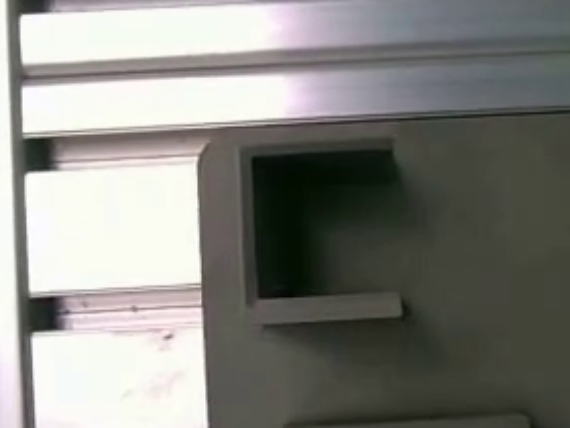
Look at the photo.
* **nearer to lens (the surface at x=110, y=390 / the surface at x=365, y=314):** the surface at x=365, y=314
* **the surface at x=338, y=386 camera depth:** 19.3 cm
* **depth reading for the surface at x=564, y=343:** 18.7 cm
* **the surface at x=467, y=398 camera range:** 18.8 cm
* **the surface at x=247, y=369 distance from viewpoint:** 19.6 cm
